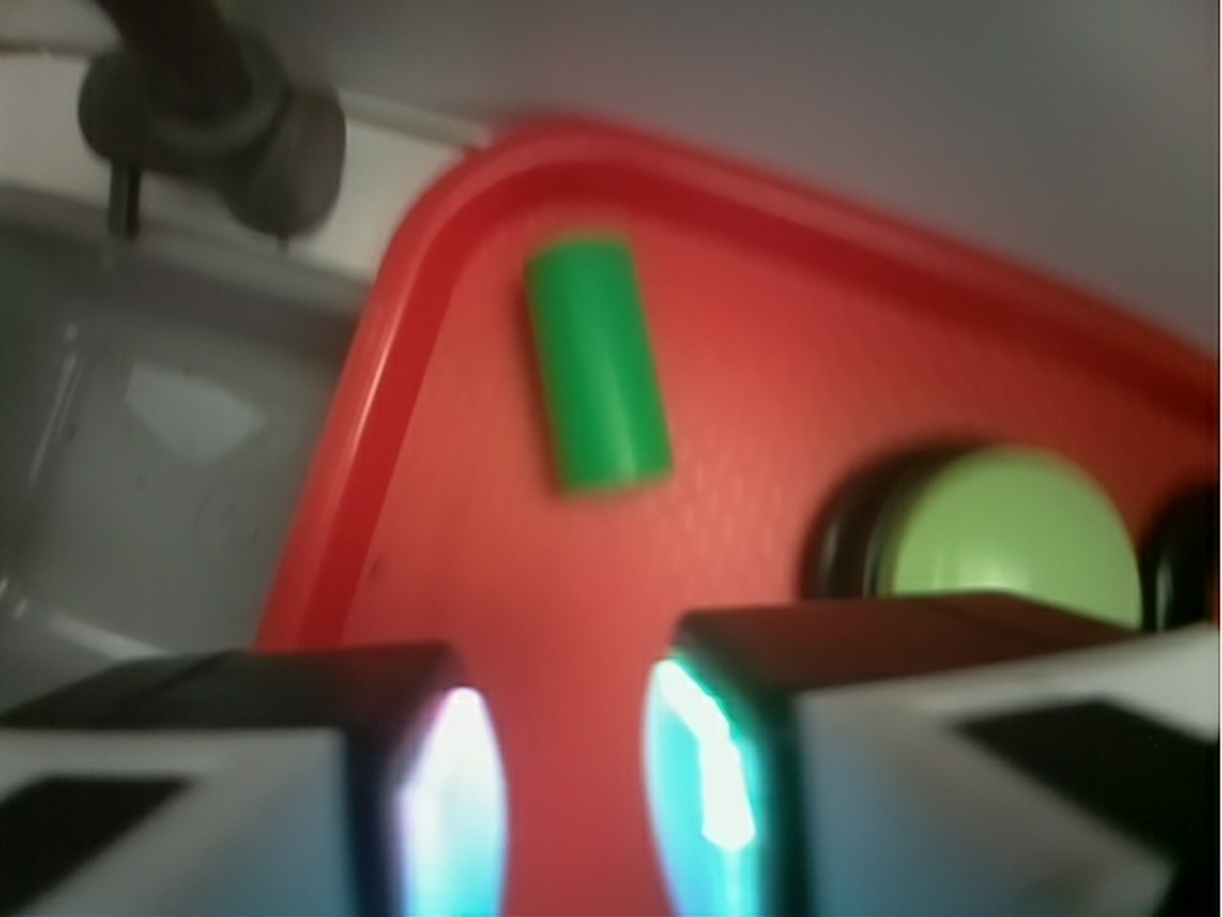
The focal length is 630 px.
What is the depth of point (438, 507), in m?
0.164
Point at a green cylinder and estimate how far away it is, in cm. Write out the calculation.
Pixel: (587, 314)
Endpoints: (572, 240), (620, 485)
Apparent span = √((620 - 572)² + (485 - 240)²) = 250 px
Actual span ≈ 6.2 cm
Distance from the camera = focal length · actual span / apparent span = 630 · 6.2 / 250 = 15.6 cm
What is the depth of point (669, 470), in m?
0.170
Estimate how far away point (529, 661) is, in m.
0.164
